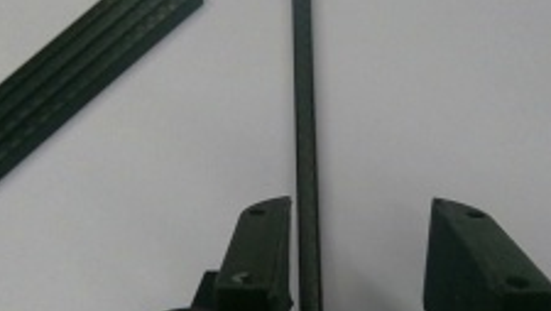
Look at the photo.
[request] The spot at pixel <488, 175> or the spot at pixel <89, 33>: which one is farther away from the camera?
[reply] spot at pixel <89, 33>
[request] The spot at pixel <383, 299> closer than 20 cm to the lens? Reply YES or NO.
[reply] YES
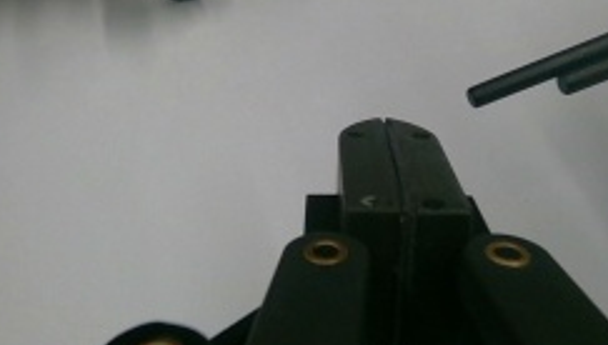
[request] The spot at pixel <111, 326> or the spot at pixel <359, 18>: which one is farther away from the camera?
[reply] spot at pixel <359, 18>
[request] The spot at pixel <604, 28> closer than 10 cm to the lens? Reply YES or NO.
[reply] NO
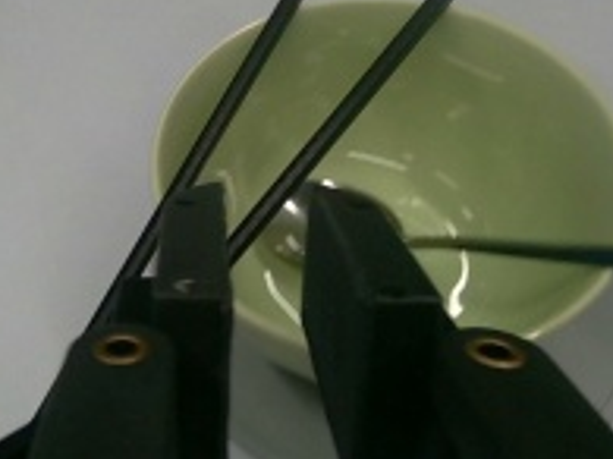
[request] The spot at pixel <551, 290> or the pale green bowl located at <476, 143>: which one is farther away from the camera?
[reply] pale green bowl located at <476, 143>
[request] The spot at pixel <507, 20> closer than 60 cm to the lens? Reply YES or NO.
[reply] YES
